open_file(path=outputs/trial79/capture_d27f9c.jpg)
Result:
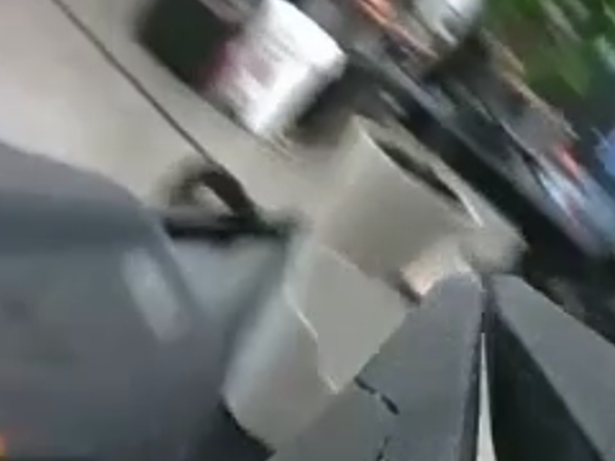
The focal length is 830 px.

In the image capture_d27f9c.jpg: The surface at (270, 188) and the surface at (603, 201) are 249.4 cm apart.
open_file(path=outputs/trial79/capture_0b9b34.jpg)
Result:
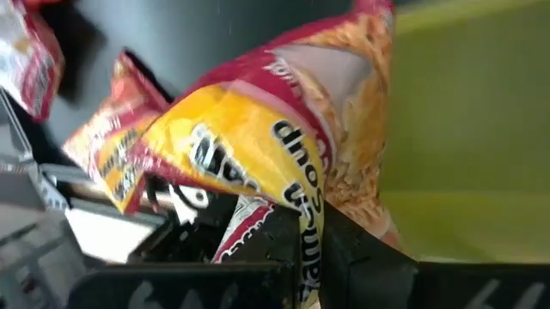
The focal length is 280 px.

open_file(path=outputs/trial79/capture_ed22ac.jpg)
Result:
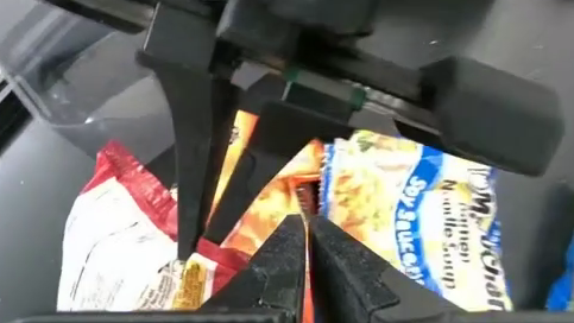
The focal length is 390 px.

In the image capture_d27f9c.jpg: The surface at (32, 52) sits 320.4 cm from the camera.
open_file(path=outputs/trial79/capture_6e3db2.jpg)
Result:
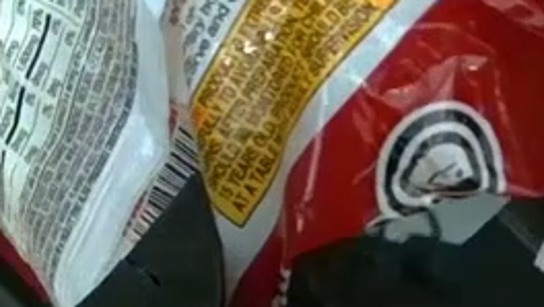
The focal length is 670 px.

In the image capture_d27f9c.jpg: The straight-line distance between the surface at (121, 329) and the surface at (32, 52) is 298.8 cm.
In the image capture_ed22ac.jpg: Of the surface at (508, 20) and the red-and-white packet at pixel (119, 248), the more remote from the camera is the surface at (508, 20).
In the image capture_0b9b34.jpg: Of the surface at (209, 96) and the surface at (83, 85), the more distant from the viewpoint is the surface at (83, 85).
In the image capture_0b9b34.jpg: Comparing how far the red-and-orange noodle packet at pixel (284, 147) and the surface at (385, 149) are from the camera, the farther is the surface at (385, 149).
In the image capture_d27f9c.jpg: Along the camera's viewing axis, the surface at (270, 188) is 355.2 cm out.
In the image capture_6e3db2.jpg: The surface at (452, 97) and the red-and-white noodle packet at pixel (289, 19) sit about 2.2 cm from each other.
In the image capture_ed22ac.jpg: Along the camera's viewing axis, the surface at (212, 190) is 14.4 cm out.
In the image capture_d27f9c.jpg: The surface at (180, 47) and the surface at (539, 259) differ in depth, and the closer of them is the surface at (539, 259).
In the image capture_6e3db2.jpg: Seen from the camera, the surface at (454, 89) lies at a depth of 8.2 cm.
